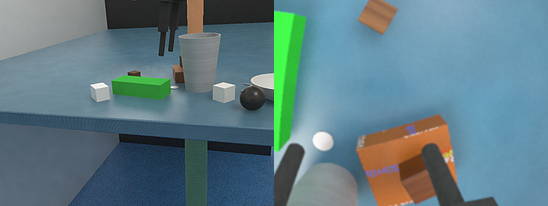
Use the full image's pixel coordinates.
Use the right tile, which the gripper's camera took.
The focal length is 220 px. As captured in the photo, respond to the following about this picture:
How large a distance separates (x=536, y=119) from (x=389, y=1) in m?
0.199

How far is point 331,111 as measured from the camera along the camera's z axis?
194 millimetres

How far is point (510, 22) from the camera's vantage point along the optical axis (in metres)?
0.195

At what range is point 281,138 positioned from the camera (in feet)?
0.558

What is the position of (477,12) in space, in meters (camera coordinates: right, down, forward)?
(0.063, -0.080, 0.188)

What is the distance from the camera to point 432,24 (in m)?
0.185

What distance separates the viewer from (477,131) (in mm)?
220

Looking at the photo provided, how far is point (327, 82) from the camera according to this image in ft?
0.610

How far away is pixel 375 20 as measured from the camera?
0.156 meters

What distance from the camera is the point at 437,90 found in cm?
20.2

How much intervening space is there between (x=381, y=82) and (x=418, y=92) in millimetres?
34

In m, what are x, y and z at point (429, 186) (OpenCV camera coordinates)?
(0.016, 0.064, 0.165)
